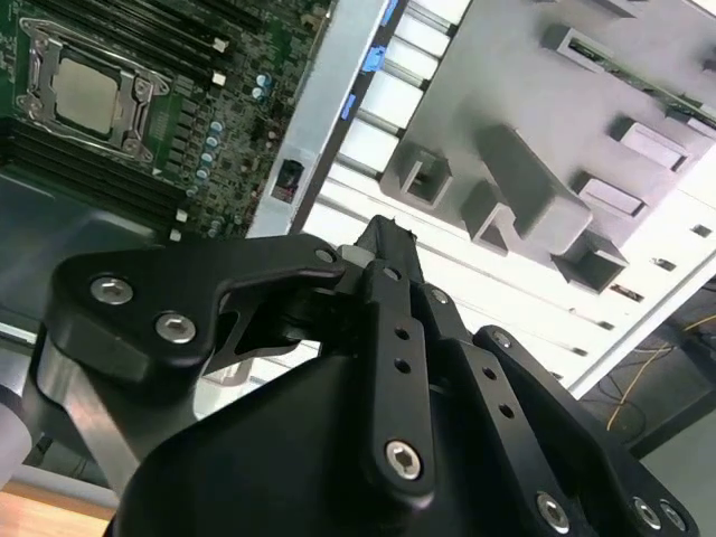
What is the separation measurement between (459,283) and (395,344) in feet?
1.115

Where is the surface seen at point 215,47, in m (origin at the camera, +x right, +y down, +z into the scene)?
(-0.091, -0.141, 0.285)

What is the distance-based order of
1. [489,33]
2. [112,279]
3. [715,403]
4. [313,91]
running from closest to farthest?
1. [112,279]
2. [313,91]
3. [489,33]
4. [715,403]

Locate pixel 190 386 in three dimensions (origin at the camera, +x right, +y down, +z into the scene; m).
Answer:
(-0.028, 0.020, 0.074)

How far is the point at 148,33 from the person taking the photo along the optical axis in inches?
11.74

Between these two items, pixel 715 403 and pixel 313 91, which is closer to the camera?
pixel 313 91

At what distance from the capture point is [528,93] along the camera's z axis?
320 millimetres

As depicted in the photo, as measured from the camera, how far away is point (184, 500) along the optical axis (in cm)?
5.3

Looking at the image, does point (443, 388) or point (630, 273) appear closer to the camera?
point (443, 388)

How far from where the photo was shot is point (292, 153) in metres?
0.186

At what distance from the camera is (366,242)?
0.522 ft

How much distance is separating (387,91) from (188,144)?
0.515ft

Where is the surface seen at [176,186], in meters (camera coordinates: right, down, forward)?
(-0.146, -0.064, 0.358)

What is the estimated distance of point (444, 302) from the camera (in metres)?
0.131

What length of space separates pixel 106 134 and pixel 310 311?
0.991 ft

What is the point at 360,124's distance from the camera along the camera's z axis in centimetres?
34.4

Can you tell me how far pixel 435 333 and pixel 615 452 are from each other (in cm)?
4.6

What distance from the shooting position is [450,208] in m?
0.373

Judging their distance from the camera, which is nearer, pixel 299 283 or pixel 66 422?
pixel 66 422

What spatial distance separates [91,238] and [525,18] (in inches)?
14.09

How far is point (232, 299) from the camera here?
93 mm

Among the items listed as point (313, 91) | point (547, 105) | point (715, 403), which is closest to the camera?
point (313, 91)

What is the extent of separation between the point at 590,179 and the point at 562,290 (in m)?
0.123
